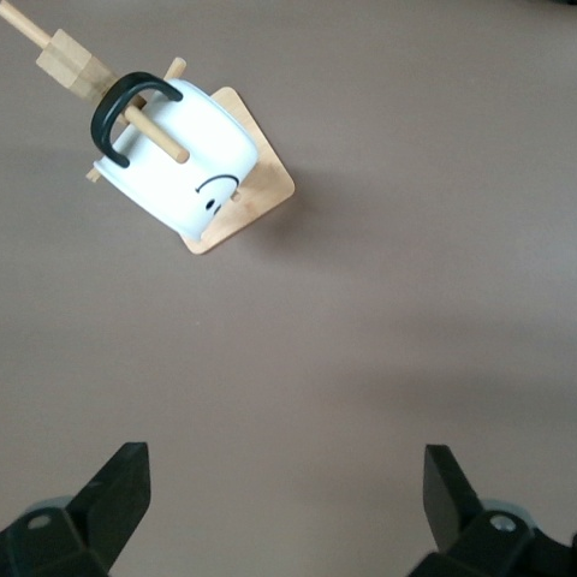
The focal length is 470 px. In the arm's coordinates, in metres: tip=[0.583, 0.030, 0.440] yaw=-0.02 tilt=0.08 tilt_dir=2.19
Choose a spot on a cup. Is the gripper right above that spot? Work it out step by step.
Cup: at (183, 195)
Where the gripper would land: (325, 332)
Gap right in the picture ≈ -0.089 m
Gap up in the picture ≈ 0.129 m
Picture right, in the arm's axes = (cos(yaw), sin(yaw)) = (cos(-0.02), sin(-0.02)) = (1.000, -0.020)
Picture up, in the arm's axes = (-sin(yaw), cos(yaw)) = (0.020, 1.000)
Move = gap right × picture right + gap up × picture up = -0.089 × (1.000, -0.020) + 0.129 × (0.020, 1.000) = (-0.086, 0.131) m
New position = tip + move = (0.583, 0.030) + (-0.086, 0.131) = (0.497, 0.161) m
Distance to move = √((-0.086)² + 0.131²) = 0.157 m
Lined up (within 0.02 m)? 0.157 ≥ 0.02, so no
